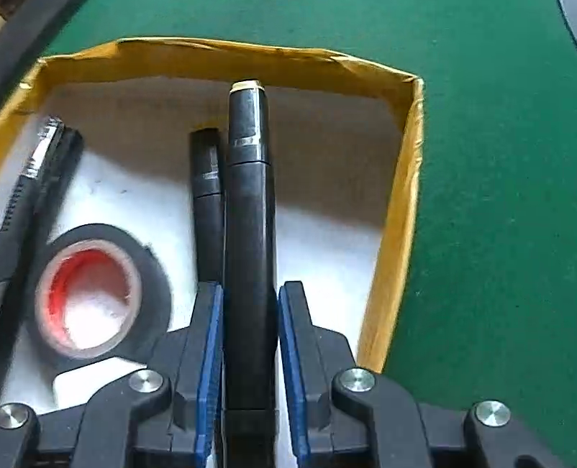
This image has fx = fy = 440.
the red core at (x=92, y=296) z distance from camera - 16.5 cm
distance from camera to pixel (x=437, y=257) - 16.3 cm
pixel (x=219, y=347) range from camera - 10.2 cm
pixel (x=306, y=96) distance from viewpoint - 16.6 cm
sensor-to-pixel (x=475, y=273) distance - 15.9 cm
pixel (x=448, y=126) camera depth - 18.0 cm
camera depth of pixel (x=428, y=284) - 16.1 cm
